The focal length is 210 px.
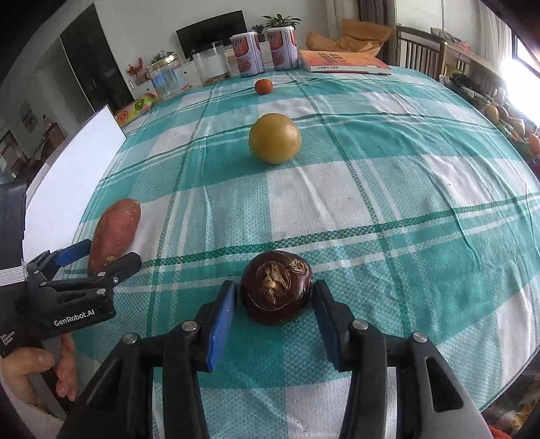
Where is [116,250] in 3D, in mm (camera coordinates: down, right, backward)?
(17, -145, -152)

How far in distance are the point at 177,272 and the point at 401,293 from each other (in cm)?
16.0

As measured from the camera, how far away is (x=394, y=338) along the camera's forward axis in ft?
0.225

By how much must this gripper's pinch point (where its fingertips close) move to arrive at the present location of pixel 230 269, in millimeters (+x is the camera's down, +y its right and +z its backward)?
(-11, -31, -11)

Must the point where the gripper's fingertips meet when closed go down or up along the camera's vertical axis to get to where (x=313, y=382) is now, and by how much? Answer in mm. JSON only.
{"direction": "down", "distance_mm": 49}

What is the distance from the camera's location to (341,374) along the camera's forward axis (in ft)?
0.309

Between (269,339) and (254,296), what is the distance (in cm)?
3.1

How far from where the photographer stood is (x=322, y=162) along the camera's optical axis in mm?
186

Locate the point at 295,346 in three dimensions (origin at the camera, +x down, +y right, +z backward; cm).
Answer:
(6.7, 1.3, -10.8)

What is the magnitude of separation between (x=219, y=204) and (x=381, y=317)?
0.153 m

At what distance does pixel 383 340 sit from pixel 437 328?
7.5cm

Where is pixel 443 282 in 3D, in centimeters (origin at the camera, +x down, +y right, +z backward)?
(3.6, 12.0, -10.7)

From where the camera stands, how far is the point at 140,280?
0.147 m

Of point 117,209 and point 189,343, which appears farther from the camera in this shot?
point 117,209

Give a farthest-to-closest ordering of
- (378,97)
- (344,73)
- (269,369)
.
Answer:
(344,73) → (378,97) → (269,369)

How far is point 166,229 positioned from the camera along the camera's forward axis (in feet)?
0.562

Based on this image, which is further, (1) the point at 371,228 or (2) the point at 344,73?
(2) the point at 344,73

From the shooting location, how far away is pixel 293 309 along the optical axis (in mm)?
105

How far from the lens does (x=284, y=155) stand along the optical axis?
17.4 centimetres

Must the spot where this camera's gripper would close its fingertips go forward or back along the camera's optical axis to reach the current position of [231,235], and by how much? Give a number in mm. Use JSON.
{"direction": "forward", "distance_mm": 26}

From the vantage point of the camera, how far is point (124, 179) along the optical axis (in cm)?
24.2

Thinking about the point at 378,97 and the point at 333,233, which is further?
the point at 378,97

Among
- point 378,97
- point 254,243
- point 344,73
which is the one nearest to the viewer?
point 254,243

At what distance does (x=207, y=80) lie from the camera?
16.06 inches

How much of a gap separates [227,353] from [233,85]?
0.477 m

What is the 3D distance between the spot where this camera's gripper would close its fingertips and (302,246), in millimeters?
36

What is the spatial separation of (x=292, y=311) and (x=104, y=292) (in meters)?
0.117
